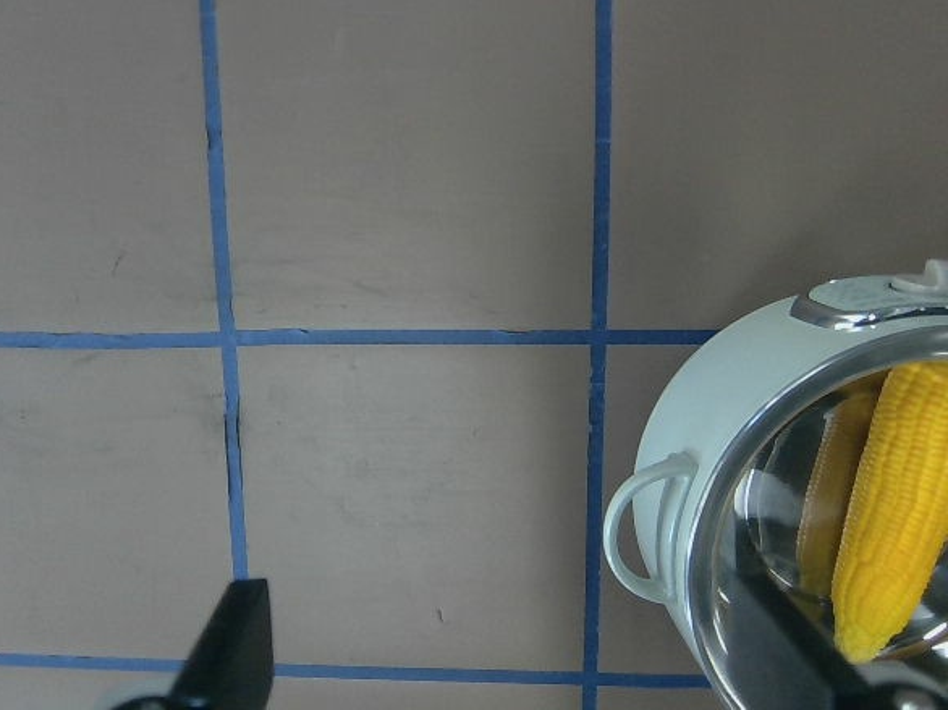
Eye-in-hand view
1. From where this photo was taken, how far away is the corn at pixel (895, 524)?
Estimated at 38.7 centimeters.
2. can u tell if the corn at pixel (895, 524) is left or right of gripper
From what I can see, right.
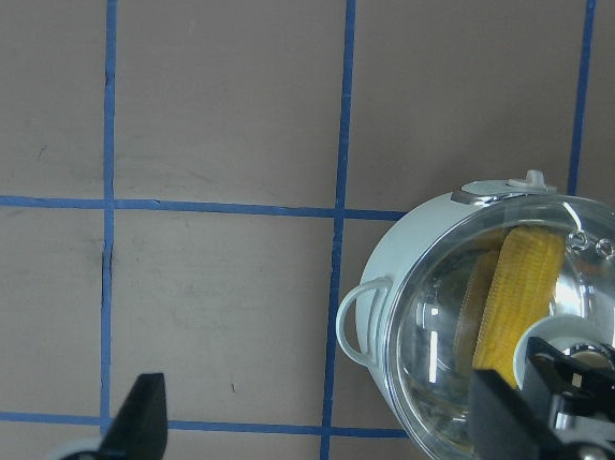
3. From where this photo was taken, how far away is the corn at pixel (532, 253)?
Estimated at 42.9 centimeters.
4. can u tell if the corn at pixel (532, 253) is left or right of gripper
From what I can see, right.
